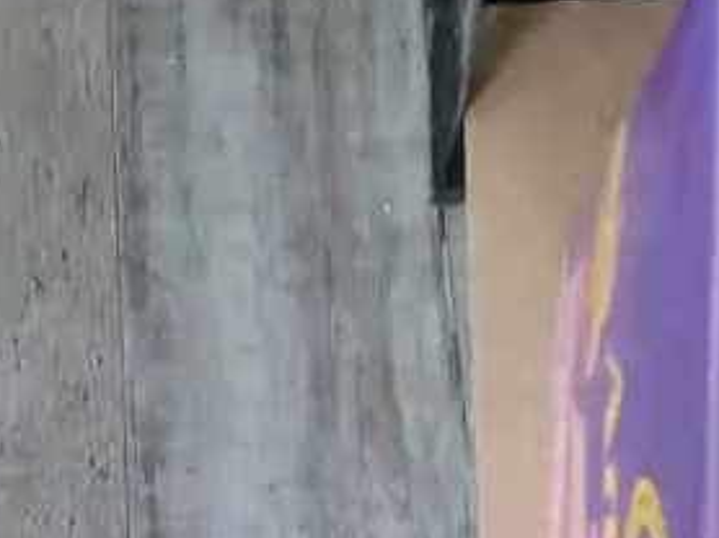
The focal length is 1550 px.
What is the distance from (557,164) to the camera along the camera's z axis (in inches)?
13.77

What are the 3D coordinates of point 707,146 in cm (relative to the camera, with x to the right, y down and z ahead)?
(3.4, -1.2, 15.1)

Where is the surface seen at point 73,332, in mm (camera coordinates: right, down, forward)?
(-76, 17, 418)

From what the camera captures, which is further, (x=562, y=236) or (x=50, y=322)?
(x=50, y=322)

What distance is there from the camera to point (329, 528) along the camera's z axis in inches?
16.14

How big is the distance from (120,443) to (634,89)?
164 mm

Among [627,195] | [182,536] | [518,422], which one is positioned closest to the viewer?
[627,195]

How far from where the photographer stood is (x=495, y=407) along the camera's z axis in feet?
1.125

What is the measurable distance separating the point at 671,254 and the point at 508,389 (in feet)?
0.589

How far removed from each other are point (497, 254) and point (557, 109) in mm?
35

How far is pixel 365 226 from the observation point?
423 millimetres

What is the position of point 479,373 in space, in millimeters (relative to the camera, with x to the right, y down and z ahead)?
(27, 23, 345)

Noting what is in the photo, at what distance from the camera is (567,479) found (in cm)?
25.4

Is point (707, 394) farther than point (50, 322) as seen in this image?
No

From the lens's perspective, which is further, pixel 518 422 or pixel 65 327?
pixel 65 327

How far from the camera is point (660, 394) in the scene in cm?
16.6

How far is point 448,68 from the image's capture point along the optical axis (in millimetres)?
367

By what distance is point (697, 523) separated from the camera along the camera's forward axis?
14.4 cm

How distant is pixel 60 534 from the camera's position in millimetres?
410

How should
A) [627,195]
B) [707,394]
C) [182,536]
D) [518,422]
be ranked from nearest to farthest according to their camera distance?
[707,394]
[627,195]
[518,422]
[182,536]

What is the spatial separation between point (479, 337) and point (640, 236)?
0.514 feet

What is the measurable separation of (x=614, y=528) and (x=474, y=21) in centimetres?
11.9

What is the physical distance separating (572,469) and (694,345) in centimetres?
9.8
